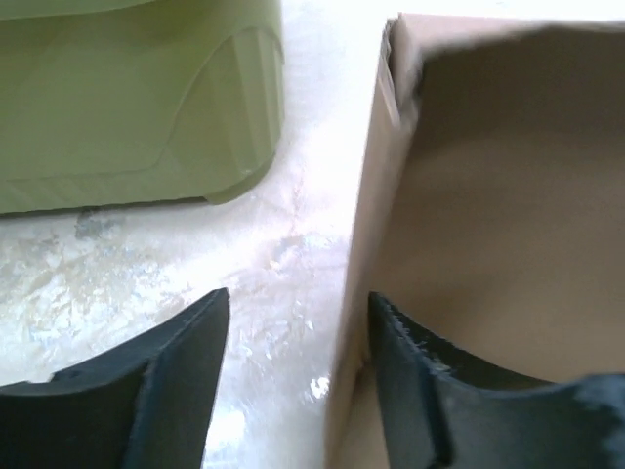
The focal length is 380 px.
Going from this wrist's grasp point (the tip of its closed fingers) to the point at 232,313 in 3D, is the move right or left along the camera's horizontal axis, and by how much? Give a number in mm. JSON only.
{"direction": "left", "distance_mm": 45}

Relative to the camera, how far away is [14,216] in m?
0.273

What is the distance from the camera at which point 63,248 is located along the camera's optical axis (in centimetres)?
26.1

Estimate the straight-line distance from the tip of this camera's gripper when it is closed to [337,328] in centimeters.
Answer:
9.1

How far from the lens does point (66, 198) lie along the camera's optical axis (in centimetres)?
23.9

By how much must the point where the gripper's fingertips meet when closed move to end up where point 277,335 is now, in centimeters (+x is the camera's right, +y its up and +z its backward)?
(-1.7, -3.5, -8.2)

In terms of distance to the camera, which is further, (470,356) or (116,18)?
(116,18)

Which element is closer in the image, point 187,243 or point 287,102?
point 187,243

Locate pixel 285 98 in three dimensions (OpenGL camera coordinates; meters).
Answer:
(-0.028, 0.119, -0.325)

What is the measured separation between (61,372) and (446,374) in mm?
77

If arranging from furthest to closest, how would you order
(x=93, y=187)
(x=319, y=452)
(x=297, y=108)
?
(x=297, y=108) → (x=93, y=187) → (x=319, y=452)

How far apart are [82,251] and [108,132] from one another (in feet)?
0.366

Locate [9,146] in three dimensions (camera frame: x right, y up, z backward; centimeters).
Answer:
(-15.5, 4.6, -18.8)

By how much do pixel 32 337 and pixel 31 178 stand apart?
0.098m

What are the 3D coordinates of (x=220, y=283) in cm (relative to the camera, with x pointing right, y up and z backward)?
(-6.4, -3.0, -24.6)

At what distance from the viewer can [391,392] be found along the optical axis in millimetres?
105

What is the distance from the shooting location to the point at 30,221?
27.1cm

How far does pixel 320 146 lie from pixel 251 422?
20.0 centimetres

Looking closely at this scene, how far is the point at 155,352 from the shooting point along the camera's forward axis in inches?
3.38

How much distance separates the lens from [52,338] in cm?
23.1

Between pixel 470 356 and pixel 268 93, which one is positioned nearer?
pixel 470 356

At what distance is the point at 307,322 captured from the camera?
23.4cm

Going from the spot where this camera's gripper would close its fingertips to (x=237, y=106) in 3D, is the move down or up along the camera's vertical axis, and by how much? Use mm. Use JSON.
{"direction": "up", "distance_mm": 94}

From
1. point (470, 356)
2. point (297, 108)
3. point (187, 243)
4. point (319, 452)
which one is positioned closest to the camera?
point (470, 356)

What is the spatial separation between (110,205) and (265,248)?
0.398 feet

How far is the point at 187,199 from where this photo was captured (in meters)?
0.277

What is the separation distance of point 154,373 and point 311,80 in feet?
1.008
